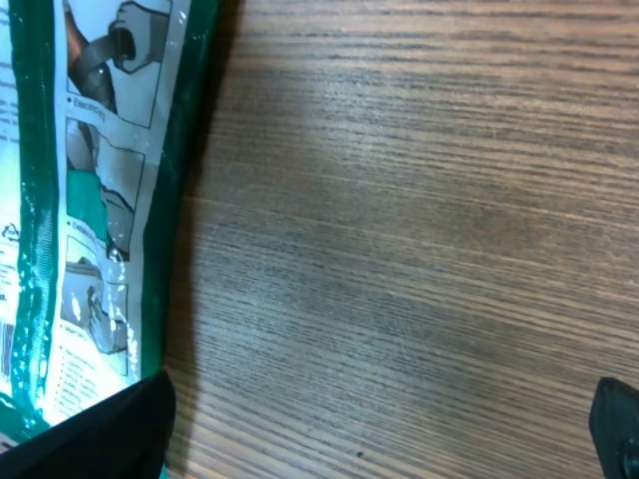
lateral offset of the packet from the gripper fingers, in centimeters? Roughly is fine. 10 to the left
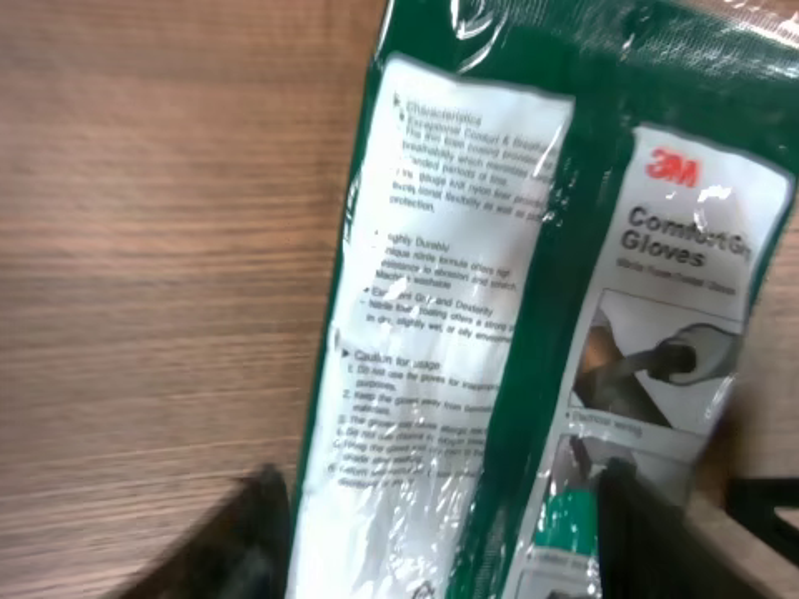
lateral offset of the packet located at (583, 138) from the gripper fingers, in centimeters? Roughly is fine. 4 to the right
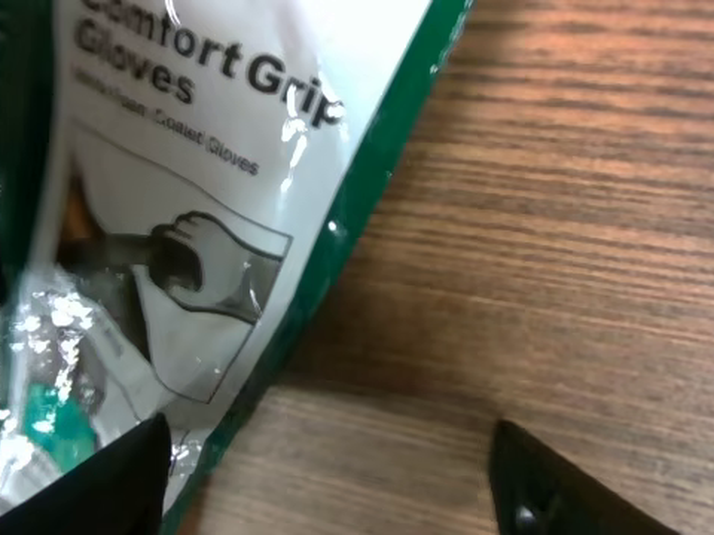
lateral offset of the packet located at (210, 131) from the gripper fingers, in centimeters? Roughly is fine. 2 to the left
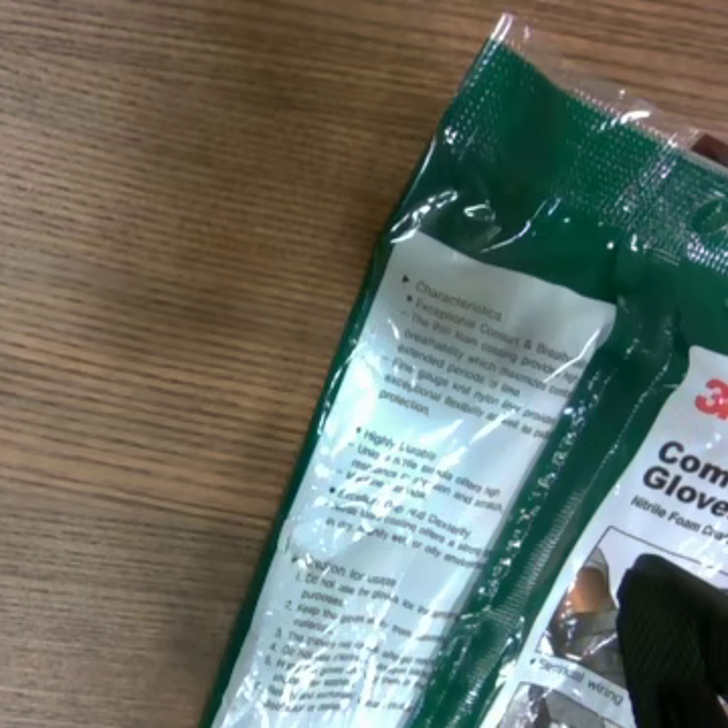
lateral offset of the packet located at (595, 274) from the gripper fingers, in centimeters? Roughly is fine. 7 to the right
